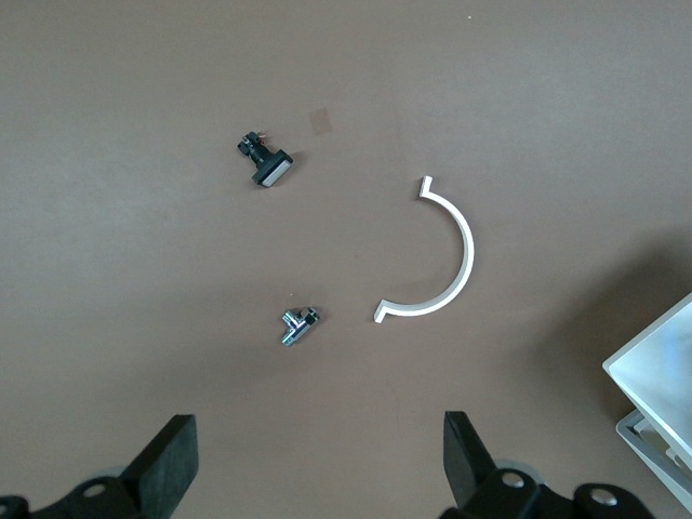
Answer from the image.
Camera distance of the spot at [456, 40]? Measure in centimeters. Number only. 49.9
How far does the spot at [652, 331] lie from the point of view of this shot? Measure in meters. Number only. 0.412
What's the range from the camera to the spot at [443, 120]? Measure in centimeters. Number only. 51.5
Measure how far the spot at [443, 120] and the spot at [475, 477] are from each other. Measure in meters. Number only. 0.472
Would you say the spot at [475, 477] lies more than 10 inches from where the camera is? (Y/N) N
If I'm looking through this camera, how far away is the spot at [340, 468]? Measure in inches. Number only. 23.5
